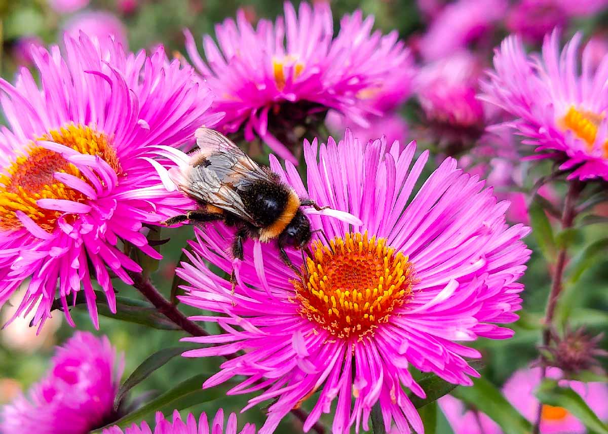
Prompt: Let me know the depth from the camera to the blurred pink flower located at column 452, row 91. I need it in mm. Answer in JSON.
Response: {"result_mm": 162}

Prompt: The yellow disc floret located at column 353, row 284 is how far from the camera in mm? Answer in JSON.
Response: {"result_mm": 109}

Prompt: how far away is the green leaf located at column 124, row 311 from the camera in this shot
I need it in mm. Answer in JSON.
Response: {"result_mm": 104}

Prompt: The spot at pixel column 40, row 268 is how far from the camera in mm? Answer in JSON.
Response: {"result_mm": 95}

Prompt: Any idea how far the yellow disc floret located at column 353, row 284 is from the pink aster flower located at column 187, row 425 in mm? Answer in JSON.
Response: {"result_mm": 26}

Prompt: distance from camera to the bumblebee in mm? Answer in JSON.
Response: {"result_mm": 103}

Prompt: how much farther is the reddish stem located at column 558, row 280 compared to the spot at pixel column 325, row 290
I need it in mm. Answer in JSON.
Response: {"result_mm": 22}

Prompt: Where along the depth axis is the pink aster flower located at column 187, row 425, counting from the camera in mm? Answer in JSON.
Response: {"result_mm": 100}

